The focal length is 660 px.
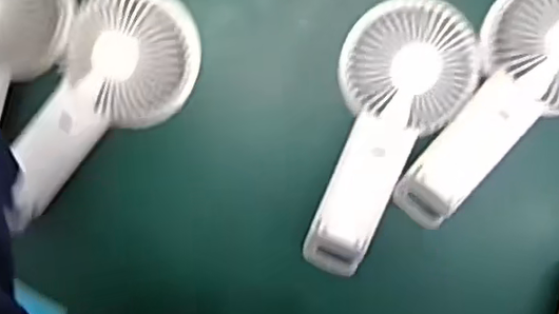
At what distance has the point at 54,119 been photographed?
16.97 inches

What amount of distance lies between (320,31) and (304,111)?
5.7 centimetres

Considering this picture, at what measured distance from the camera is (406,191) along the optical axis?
1.424 ft

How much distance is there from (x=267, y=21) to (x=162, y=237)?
0.163 meters

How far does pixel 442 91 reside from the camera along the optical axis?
411 mm

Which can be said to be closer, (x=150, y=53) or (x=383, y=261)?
(x=150, y=53)

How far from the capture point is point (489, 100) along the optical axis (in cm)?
41.7

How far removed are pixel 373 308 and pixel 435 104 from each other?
158 mm

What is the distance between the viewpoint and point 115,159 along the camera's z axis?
0.443 meters

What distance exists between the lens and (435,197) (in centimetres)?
42.8

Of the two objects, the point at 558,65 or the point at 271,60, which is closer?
the point at 558,65

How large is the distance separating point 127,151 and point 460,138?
0.717ft

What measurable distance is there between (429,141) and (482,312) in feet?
0.447

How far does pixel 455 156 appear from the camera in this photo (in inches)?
16.68

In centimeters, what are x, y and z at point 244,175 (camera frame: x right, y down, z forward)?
(-2.5, 1.3, 46.8)

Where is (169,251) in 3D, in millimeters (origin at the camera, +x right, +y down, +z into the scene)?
(-73, 63, 441)

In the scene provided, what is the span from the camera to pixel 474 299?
1.549ft

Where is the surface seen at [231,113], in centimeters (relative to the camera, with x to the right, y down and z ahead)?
(-3.3, -3.1, 46.1)

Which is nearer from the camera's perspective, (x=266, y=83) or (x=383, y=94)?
(x=383, y=94)

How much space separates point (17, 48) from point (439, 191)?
0.297 metres

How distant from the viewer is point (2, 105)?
0.450m
